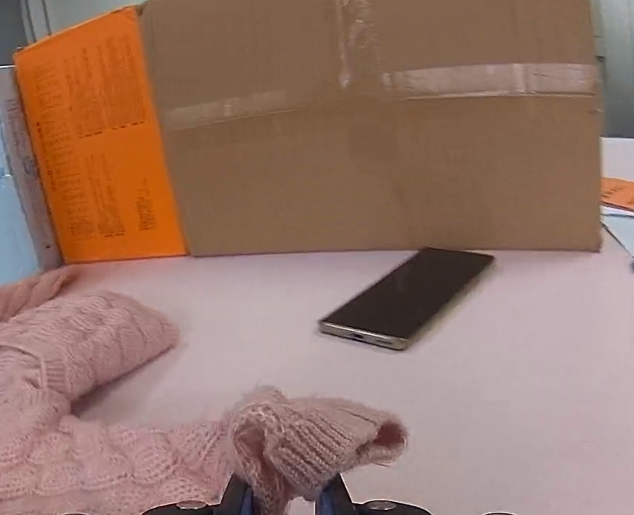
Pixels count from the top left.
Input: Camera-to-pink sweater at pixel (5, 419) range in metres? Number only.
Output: 0.260
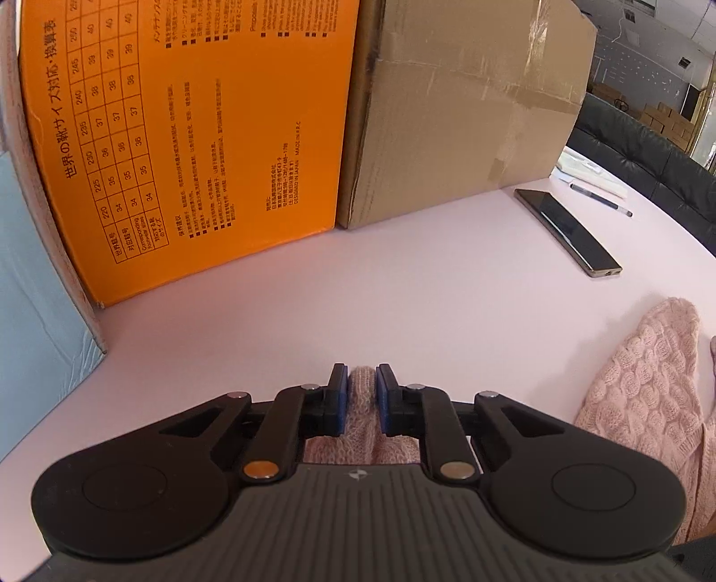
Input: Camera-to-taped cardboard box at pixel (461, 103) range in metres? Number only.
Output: 0.228
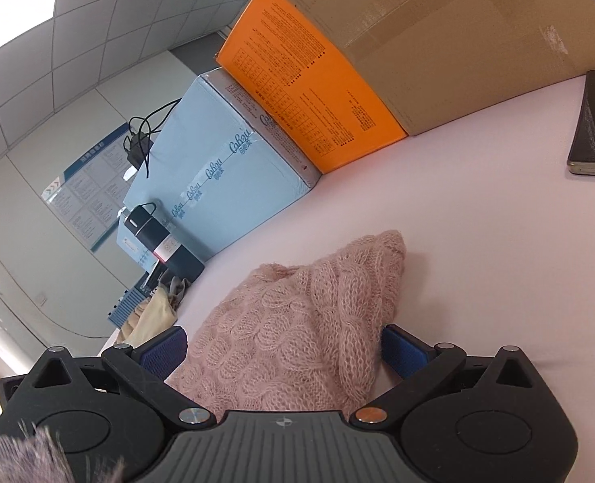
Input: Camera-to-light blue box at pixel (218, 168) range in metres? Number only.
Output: 0.539
